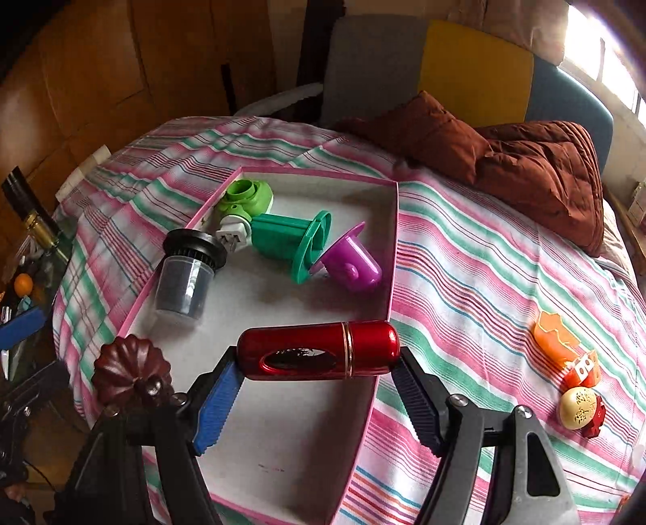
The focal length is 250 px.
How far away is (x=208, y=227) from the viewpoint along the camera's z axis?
0.787 ft

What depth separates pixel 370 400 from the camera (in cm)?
12.4

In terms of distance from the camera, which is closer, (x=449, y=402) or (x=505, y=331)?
(x=449, y=402)

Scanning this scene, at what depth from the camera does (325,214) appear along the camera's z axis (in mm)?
203

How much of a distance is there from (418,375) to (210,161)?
16.62 inches

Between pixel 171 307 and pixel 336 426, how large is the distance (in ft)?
0.456

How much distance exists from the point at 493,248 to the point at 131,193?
22.34 inches

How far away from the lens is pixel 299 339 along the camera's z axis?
102 millimetres

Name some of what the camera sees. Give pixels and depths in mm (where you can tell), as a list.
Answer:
- orange block (583, 370)
- striped bedcover (484, 263): 213 mm
- green spool (291, 240): 191 mm
- black-lidded jar (187, 270): 165 mm
- red metal cylinder (318, 350): 100 mm
- red cog (596, 420)

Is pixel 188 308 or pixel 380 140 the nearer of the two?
pixel 188 308

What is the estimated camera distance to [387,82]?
2.089ft

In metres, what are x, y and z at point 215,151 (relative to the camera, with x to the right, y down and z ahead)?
(-0.185, -0.238, 0.380)

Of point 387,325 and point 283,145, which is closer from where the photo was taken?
point 387,325

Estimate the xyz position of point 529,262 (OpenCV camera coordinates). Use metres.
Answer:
(0.258, -0.024, 0.219)

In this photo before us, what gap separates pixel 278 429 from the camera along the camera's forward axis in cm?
14.0

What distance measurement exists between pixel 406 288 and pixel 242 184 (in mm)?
184

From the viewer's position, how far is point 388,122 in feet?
0.977

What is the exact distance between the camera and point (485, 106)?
50.0cm
